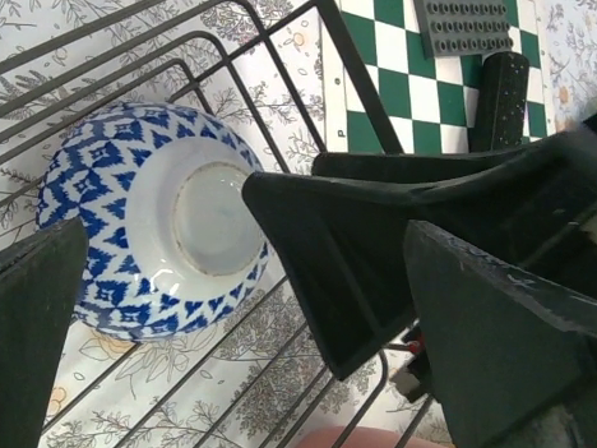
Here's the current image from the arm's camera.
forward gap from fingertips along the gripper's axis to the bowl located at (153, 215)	39 millimeters
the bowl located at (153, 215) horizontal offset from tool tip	left by 34 millimeters
